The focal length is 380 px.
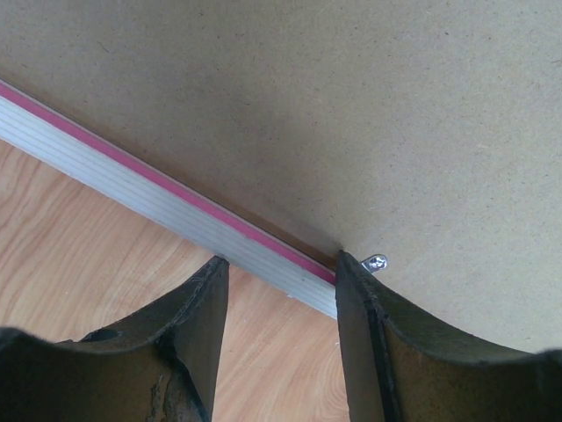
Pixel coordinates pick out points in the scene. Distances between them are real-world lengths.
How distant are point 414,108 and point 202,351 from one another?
96 mm

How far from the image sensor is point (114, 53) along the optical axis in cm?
11.5

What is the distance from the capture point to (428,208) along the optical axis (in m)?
0.140

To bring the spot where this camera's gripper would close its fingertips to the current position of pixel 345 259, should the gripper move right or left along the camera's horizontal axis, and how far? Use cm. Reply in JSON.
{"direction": "right", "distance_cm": 2.2}

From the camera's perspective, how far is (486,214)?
5.53 inches

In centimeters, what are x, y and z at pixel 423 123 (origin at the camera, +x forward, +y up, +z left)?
(12.4, 2.9, -4.7)

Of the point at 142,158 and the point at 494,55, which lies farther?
the point at 142,158

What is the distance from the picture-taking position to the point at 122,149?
0.131m

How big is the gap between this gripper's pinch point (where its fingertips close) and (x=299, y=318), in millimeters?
48

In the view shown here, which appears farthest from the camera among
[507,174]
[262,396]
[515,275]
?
[262,396]

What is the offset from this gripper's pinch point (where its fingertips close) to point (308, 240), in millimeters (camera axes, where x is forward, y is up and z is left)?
(1, 7, -10)

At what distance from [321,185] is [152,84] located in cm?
6.5

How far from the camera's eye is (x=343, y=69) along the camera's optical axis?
0.116m

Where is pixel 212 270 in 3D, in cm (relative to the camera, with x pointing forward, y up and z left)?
(11.7, -1.8, 2.1)

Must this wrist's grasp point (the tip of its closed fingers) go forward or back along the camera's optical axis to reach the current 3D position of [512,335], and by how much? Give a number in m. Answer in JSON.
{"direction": "forward", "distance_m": 0.022}

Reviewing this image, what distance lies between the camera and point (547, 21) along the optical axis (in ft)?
0.348

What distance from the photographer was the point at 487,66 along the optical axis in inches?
4.48

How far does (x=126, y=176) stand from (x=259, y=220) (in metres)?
0.050

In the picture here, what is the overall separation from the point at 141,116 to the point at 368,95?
74 millimetres

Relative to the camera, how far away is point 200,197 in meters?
0.138

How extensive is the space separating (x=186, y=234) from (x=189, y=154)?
28 mm

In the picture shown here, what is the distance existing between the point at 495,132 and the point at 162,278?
14.6 centimetres

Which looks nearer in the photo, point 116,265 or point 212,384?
point 212,384

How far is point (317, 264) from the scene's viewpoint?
0.154 m

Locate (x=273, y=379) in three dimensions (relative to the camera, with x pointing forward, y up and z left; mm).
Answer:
(208, -93, 4)

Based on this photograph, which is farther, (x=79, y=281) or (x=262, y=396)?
(x=262, y=396)

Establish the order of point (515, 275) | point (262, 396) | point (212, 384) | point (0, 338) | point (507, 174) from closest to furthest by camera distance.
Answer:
point (0, 338), point (212, 384), point (507, 174), point (515, 275), point (262, 396)
